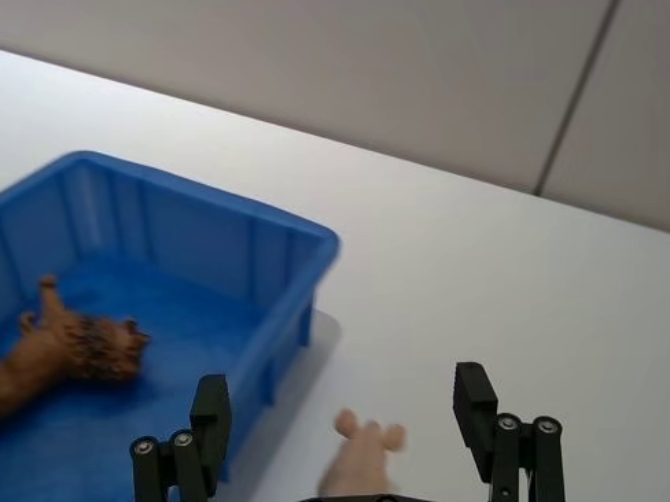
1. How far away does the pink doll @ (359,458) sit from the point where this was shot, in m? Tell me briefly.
Depth: 0.223 metres.
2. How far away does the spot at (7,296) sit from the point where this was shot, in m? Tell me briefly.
Depth: 0.306 metres.
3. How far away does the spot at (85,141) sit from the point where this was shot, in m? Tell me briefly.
Depth: 0.481 metres.
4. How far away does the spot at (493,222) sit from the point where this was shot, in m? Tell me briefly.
Depth: 0.454 metres.
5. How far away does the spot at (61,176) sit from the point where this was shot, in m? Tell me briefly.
Depth: 0.317 metres.
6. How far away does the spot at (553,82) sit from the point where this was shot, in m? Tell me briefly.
Depth: 0.445 metres.
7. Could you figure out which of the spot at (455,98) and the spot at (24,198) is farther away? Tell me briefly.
The spot at (455,98).
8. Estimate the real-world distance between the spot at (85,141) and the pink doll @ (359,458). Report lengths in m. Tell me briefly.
Just about 0.395 metres.
